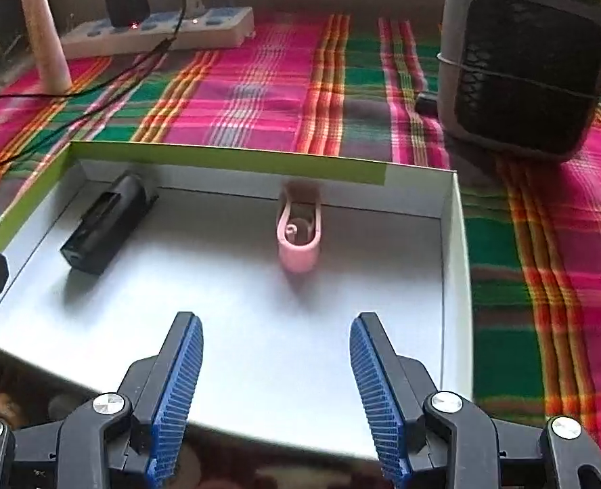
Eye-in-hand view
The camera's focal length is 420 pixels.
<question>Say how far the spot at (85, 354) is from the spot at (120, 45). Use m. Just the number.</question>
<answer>0.39</answer>
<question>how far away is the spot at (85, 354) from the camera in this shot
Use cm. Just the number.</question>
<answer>18</answer>
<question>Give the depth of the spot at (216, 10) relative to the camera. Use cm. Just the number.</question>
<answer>44</answer>
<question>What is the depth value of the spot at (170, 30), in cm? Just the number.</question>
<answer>40</answer>
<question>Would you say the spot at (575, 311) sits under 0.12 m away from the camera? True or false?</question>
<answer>False.</answer>
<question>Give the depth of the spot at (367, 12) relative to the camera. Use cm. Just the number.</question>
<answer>48</answer>
